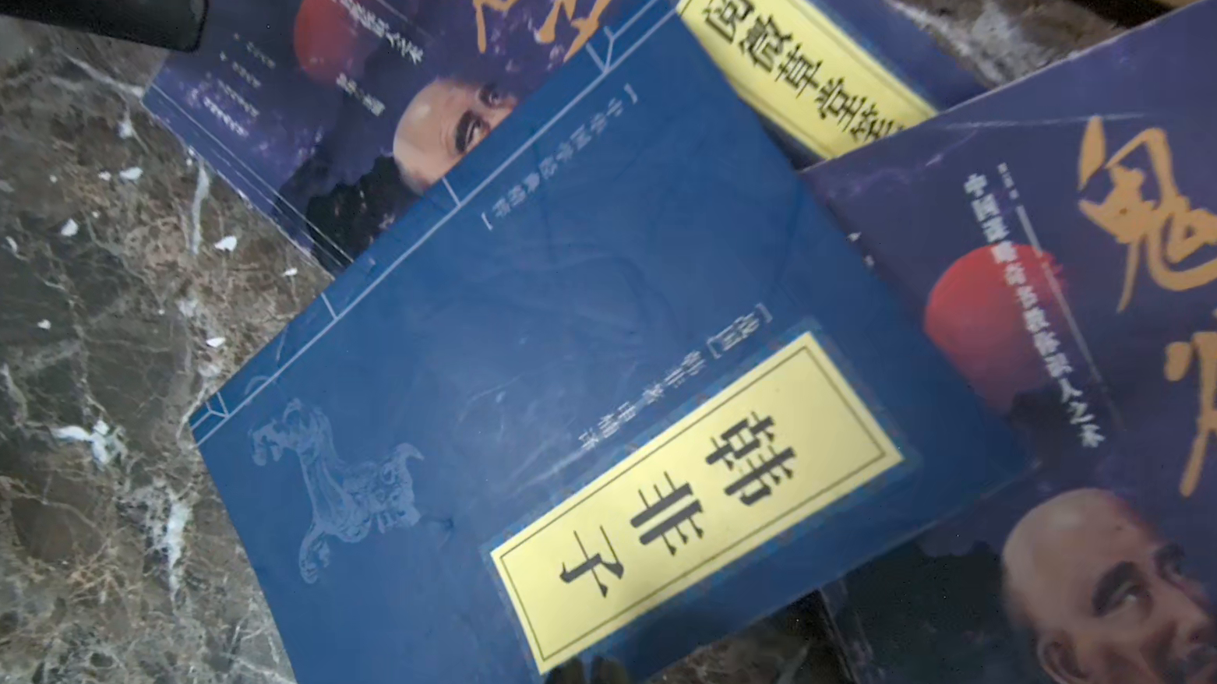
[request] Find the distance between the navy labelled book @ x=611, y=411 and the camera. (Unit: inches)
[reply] About 5.0 in.
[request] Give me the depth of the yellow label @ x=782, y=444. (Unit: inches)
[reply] It's 4.4 in away.
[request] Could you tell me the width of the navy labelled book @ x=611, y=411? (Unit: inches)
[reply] Just about 5.0 in.
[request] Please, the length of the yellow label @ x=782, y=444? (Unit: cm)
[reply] I make the yellow label @ x=782, y=444 about 9.2 cm.
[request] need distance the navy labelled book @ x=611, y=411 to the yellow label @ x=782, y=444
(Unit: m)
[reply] Close to 0.039 m.
